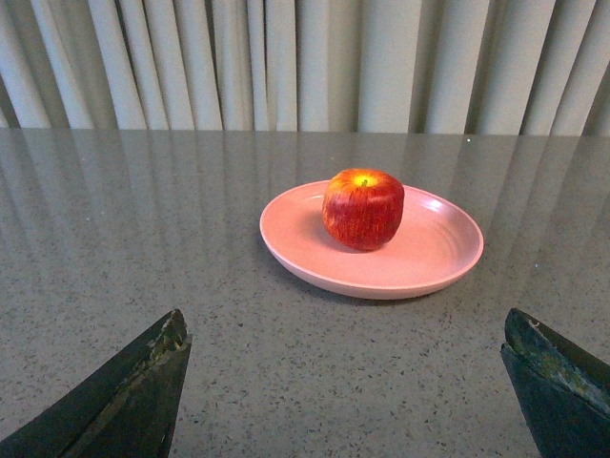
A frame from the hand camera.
(1) What forward distance along the tool axis separates the fingertips from the apple? Roughly is fine.
Solution: 199 mm.
(2) Forward gap along the gripper's axis between gripper tips and the plate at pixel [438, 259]? Roughly is fine.
Solution: 200 mm.
(3) How far left or right should I steer the arm to line up with the apple? Roughly is fine.
Solution: Right by 38 mm.
